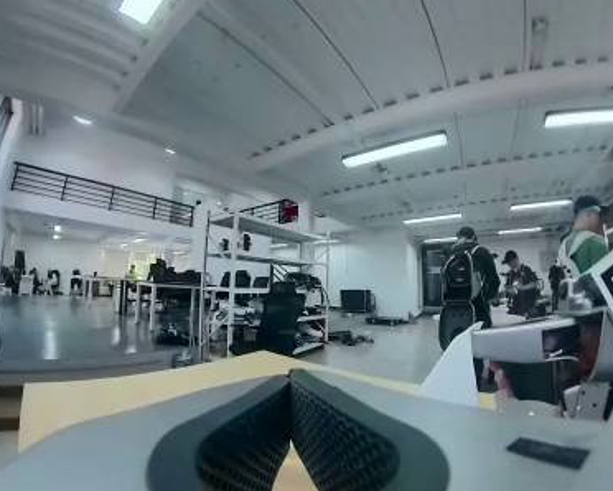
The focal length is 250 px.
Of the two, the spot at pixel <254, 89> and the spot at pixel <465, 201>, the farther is the spot at pixel <465, 201>.
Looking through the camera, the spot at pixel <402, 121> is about 2.24m away.
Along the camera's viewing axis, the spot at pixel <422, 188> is 4.30m out.
